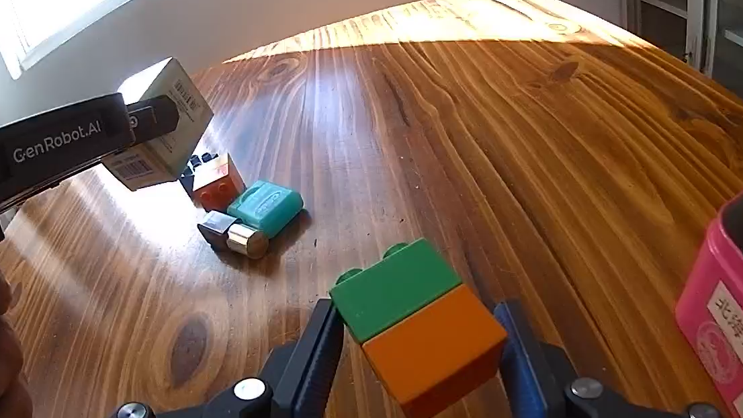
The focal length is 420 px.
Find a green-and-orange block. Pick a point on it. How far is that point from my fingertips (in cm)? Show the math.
Where the fingertips would meet: pixel (419, 319), depth ≈ 12.9 cm
Green-and-orange block: pixel (430, 341), depth ≈ 9.5 cm
Ahead = object depth - fingertip depth = 9.5 - 12.9 = -3.4 cm
Right of the fingertips ≈ 0.2 cm
Down from the fingertips ≈ -0.4 cm
Straight-line distance = sqrt(ahead^2 + right^2 + down^2) = sqrt((-3.4)^2 + 0.2^2 + (-0.4)^2) = 3.4 cm
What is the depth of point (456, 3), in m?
0.63
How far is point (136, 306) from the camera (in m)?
0.24
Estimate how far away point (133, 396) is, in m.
0.18
